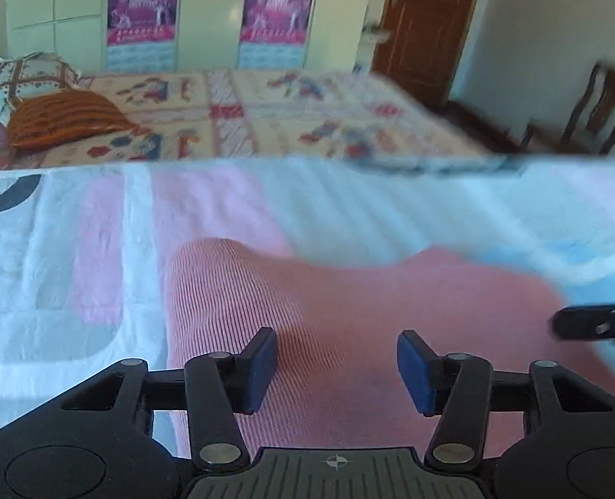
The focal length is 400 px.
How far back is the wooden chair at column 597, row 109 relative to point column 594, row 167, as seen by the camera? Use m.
1.34 metres.
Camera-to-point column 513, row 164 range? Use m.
0.47 metres.
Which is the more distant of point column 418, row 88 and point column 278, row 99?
Point column 418, row 88.
